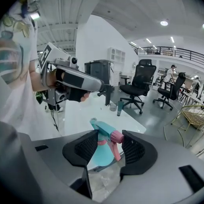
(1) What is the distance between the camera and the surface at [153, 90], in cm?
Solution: Somewhere near 243.9 centimetres.
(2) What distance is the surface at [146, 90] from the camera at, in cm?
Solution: The camera is 87.2 centimetres from the surface at [146, 90].
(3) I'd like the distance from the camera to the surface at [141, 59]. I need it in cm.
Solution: Somewhere near 98.6 centimetres.
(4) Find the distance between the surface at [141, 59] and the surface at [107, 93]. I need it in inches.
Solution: Around 51.4 inches, point to point.
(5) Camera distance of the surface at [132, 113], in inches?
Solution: I'd estimate 42.8 inches.
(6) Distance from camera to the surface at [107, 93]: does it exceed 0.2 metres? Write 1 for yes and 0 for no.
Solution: 1
